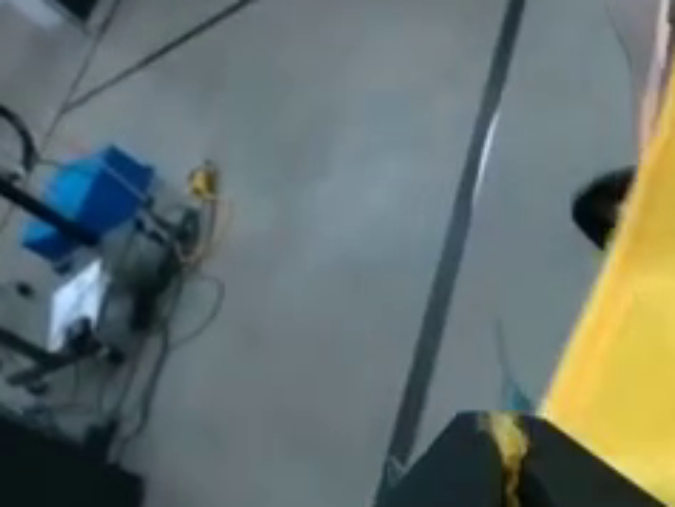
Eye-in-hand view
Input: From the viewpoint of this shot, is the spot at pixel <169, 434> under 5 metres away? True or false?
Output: true
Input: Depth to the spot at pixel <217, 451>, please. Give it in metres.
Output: roughly 2.549 metres
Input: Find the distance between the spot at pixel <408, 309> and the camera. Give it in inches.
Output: roughly 88.7 inches
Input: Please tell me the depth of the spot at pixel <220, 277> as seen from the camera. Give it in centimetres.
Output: roughly 305.1 centimetres
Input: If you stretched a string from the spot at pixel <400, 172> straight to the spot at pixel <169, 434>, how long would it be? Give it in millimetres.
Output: roughly 1041 millimetres
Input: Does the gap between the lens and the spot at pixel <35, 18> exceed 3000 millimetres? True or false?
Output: true
